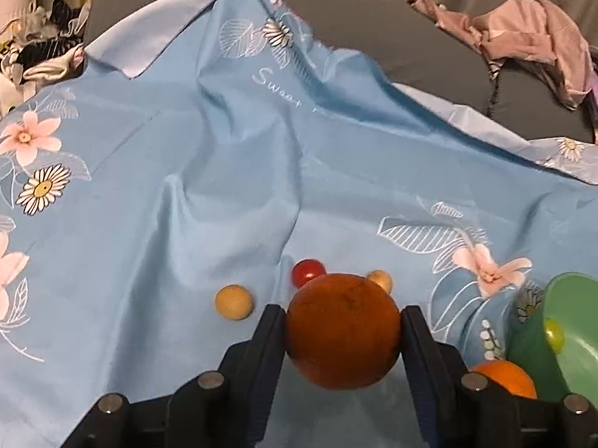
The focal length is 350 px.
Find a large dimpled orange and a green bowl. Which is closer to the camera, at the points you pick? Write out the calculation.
Large dimpled orange: pixel (340, 318), depth: about 10.2 cm
Green bowl: pixel (586, 344), depth: about 30.7 cm
Compare the depths: 10.2 < 30.7
Answer: large dimpled orange
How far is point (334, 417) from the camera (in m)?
0.209
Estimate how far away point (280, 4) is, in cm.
42.0
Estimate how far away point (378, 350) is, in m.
0.101
